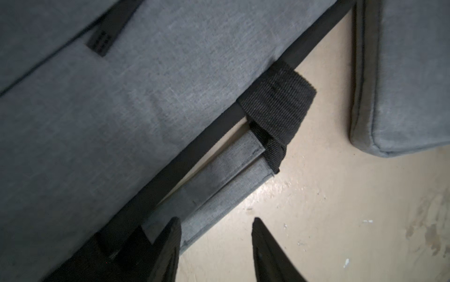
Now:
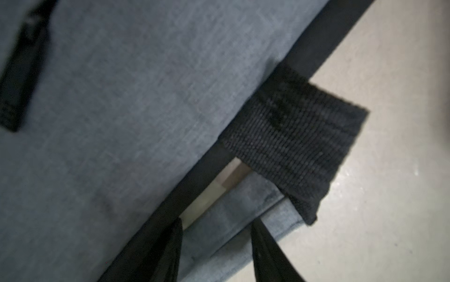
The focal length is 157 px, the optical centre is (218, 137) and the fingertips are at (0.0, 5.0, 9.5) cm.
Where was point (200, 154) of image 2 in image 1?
[224, 108]
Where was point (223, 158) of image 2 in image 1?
[237, 115]
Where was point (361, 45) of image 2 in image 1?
[306, 68]
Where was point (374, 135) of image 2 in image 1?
[310, 122]
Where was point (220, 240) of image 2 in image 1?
[216, 187]
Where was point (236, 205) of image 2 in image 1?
[232, 158]
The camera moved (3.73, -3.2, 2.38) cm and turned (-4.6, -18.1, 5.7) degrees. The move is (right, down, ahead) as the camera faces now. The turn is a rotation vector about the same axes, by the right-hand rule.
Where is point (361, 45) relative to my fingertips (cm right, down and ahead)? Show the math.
Same point in image 1: (306, 68)
Lens distortion: small, but non-square pixels can throw off triangulation
Estimated depth ≈ 7.9 cm
Right of the camera ≈ 7.2 cm
Down from the camera ≈ -4.3 cm
From the fingertips = (right, down, depth) - fingertips = (7.2, -4.3, 7.9) - (0.0, 5.0, 9.5) = (7.2, -9.3, -1.6) cm
Between the fingers? no
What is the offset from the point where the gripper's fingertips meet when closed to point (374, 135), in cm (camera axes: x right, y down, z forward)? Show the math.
Same point in image 1: (310, 122)
Lens distortion: small
With the camera's turn undone = (310, 122) rotated by (4.6, 18.1, -5.7) degrees = (394, 87)
Shift in y = 87 - 135 = -48 px
Pixels from centre = 87 - 137 = -50 px
Depth = (focal length · move down - pixels from centre · move ahead) / shift = (157 · (-3.2) - (-50) · 2.38) / (-48) = (-502.4 - (-119)) / (-48) = -383.4 / (-48) = 8.0 cm
Right of the camera = (x - centre x) · depth / focal length = (374 - 218) · 8.0 / 157 = 7.9 cm
Down from the camera = (y - centre y) · depth / focal length = (135 - 137) · 8.0 / 157 = -0.1 cm
From the fingertips = (right, down, depth) - fingertips = (7.9, -0.1, 8.0) - (0.0, 5.0, 9.5) = (7.9, -5.1, -1.5) cm
Between the fingers? no
